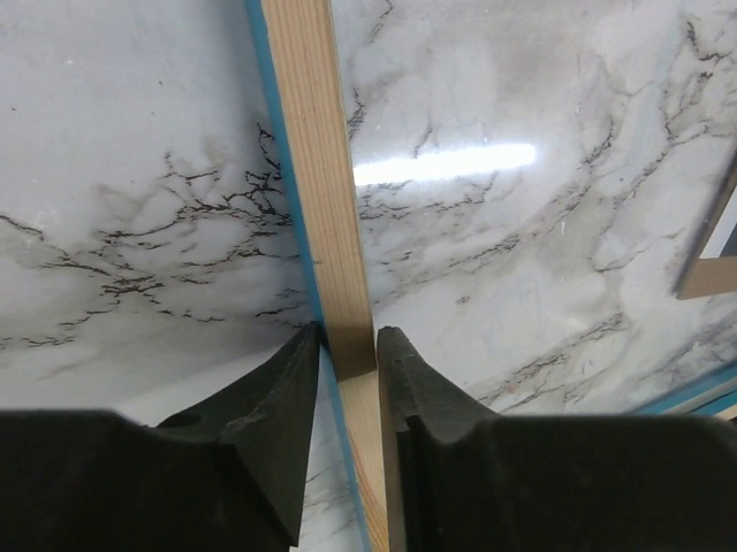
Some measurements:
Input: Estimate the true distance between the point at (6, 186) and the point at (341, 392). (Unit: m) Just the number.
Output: 0.106
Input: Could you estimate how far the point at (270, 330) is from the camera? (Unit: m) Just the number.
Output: 0.150
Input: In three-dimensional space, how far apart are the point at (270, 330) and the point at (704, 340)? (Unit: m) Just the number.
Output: 0.272
